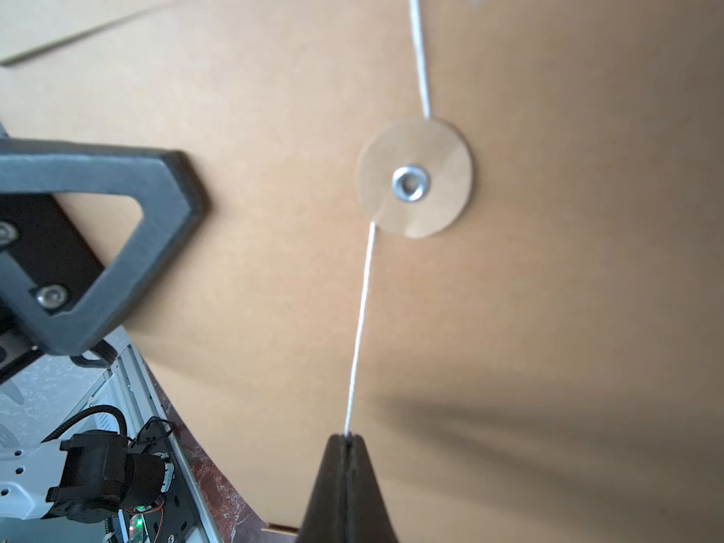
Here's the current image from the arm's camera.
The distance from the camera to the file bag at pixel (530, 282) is 70 millimetres.
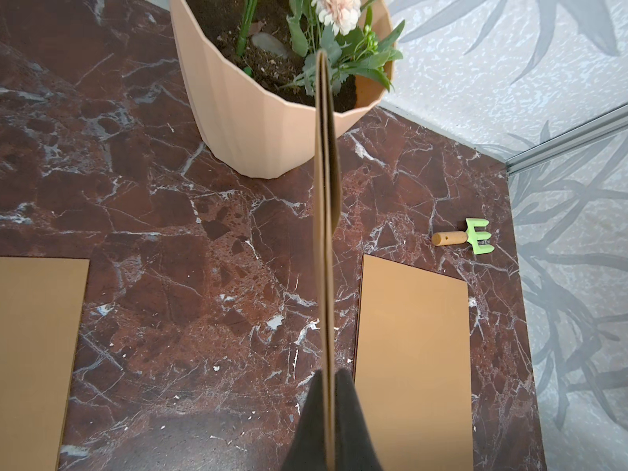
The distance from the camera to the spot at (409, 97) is 516 millimetres.
